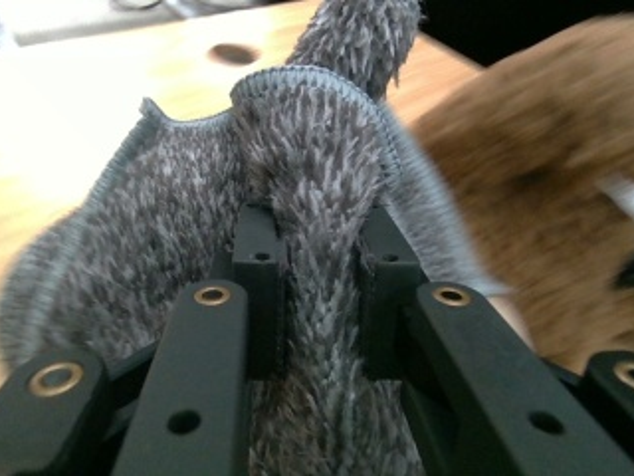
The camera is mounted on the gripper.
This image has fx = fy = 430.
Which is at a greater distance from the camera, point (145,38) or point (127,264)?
Point (145,38)
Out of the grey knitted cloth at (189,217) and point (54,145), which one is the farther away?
Point (54,145)
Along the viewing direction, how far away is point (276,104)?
Approx. 10.0 centimeters
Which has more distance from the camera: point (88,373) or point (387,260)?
Point (387,260)
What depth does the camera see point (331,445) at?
Approx. 8.4 centimeters
